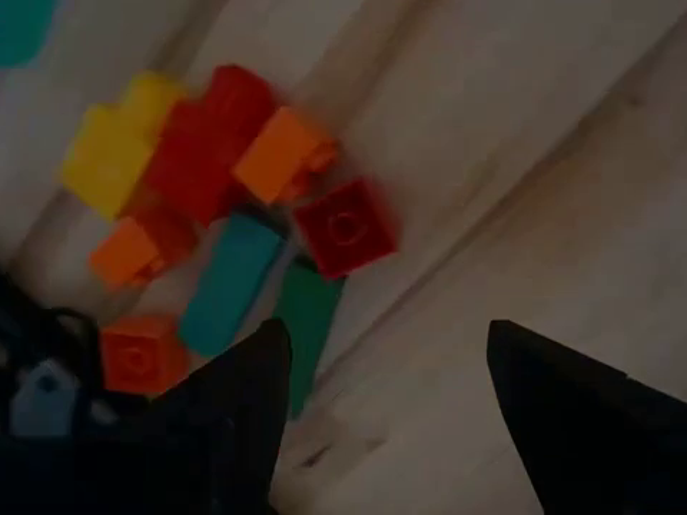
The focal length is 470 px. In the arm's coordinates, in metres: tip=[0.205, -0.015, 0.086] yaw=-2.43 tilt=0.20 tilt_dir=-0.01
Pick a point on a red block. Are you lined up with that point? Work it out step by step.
Red block: at (344, 223)
Spot straight below the gripper: (410, 258)
Error right in the picture ≈ -0.025 m
Error up in the picture ≈ 0.017 m
Picture right, in the arm's axes = (cos(yaw), sin(yaw)) = (cos(-2.43), sin(-2.43)) = (-0.757, -0.653)
Picture up, in the arm's axes = (-sin(yaw), cos(yaw)) = (0.653, -0.757)
Move = error right × picture right + error up × picture up = -0.025 × (-0.757, -0.653) + 0.017 × (0.653, -0.757) = (0.030, 0.003) m
Target = tip + move = (0.205, -0.015) + (0.030, 0.003) = (0.235, -0.012) m
Distance to move = √(0.030² + 0.003²) = 0.030 m
Lined up (within 0.02 m)? 0.030 ≥ 0.02, so no
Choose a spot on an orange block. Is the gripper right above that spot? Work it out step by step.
Orange block: at (289, 152)
Spot straight below the gripper: (410, 258)
Error right in the picture ≈ -0.043 m
Error up in the picture ≈ 0.045 m
Picture right, in the arm's axes = (cos(yaw), sin(yaw)) = (cos(-2.43), sin(-2.43)) = (-0.757, -0.653)
Picture up, in the arm's axes = (-sin(yaw), cos(yaw)) = (0.653, -0.757)
Move = error right × picture right + error up × picture up = -0.043 × (-0.757, -0.653) + 0.045 × (0.653, -0.757) = (0.062, -0.006) m
Target = tip + move = (0.205, -0.015) + (0.062, -0.006) = (0.267, -0.021) m
Distance to move = √(0.062² + (-0.006)²) = 0.062 m
Lined up (within 0.02 m)? 0.062 ≥ 0.02, so no
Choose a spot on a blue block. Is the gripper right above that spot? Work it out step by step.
Blue block: at (249, 245)
Spot straight below the gripper: (410, 258)
Error right in the picture ≈ -0.068 m
Error up in the picture ≈ 0.007 m
Picture right, in the arm's axes = (cos(yaw), sin(yaw)) = (cos(-2.43), sin(-2.43)) = (-0.757, -0.653)
Picture up, in the arm's axes = (-sin(yaw), cos(yaw)) = (0.653, -0.757)
Move = error right × picture right + error up × picture up = -0.068 × (-0.757, -0.653) + 0.007 × (0.653, -0.757) = (0.056, 0.039) m
Target = tip + move = (0.205, -0.015) + (0.056, 0.039) = (0.261, 0.024) m
Distance to move = √(0.056² + 0.039²) = 0.068 m
Lined up (within 0.02 m)? 0.068 ≥ 0.02, so no
